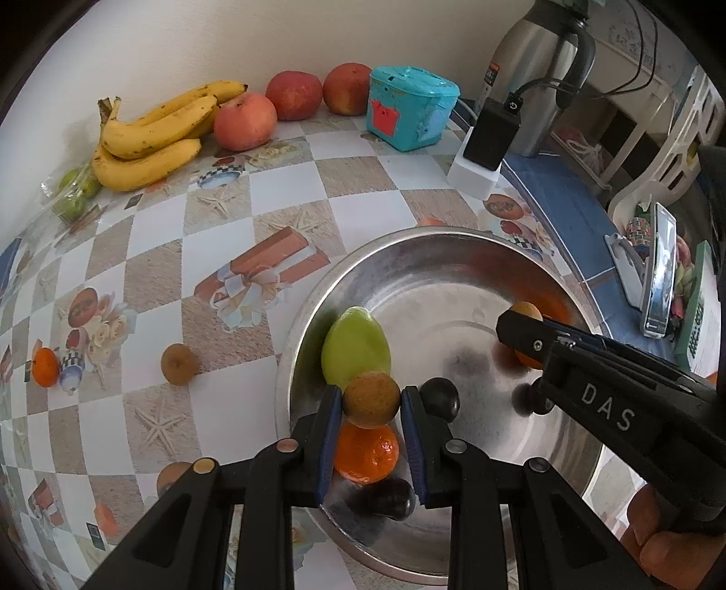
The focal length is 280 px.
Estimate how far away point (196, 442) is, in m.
0.144
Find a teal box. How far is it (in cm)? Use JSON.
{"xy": [411, 107], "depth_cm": 21.5}
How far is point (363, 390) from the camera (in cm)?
11.6
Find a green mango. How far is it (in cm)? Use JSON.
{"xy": [356, 347], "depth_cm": 14.7}
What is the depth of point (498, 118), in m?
0.179
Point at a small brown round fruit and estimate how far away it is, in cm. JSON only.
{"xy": [371, 396], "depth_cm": 11.5}
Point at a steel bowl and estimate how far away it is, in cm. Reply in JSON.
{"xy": [409, 236], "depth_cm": 17.9}
